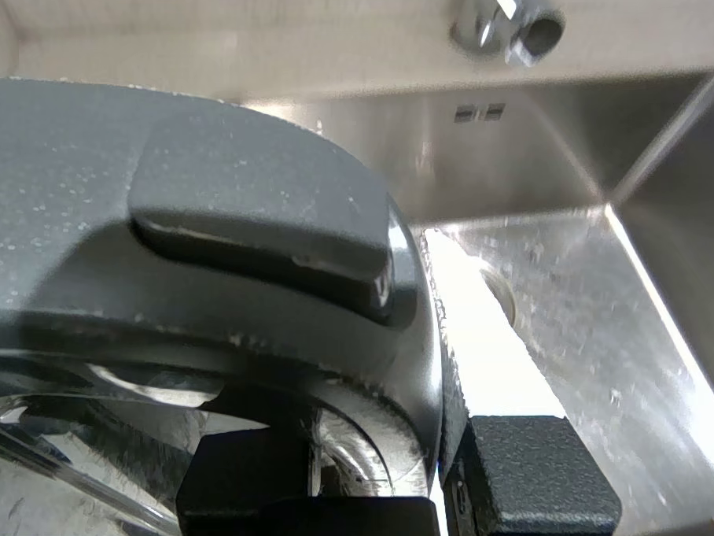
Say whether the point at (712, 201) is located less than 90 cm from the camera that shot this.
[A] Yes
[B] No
A
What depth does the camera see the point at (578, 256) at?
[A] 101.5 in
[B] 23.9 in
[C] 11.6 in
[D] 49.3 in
B
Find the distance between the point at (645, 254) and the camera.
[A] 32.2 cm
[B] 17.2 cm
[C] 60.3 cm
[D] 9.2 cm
C
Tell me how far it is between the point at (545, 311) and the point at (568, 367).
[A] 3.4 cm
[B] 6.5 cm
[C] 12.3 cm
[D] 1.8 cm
B
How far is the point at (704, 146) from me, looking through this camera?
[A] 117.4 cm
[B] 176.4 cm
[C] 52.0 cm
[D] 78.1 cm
C
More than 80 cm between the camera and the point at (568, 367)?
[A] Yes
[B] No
B
